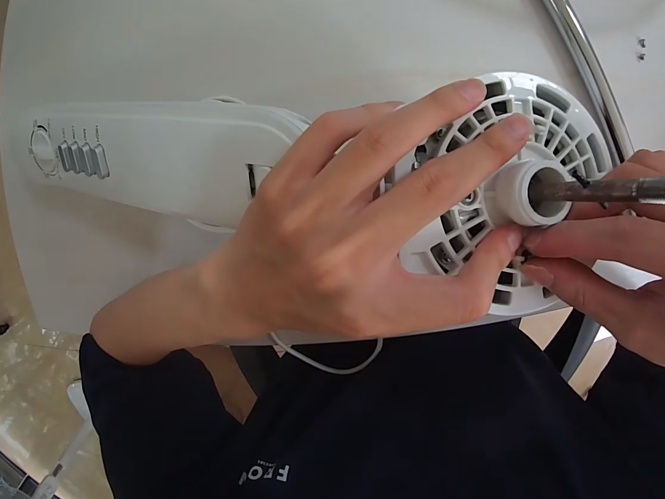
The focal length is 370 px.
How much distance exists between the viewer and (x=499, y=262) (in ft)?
0.462

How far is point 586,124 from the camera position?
0.146 m

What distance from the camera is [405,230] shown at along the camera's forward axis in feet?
0.436

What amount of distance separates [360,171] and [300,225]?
3.0cm

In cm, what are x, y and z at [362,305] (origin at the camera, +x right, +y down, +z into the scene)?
(1.1, 2.1, 13.7)

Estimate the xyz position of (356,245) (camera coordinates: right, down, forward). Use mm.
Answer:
(9, -1, 132)

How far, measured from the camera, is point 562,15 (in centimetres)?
22.8

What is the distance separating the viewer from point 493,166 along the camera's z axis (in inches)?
5.17

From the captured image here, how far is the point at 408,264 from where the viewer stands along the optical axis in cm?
15.3

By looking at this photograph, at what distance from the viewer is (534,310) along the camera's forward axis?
0.521 feet

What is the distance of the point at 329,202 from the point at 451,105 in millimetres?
61

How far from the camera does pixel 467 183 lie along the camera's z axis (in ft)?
0.424

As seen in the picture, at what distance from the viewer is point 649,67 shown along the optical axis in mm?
238

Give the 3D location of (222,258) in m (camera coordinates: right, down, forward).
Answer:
(-0.057, 0.006, 0.185)
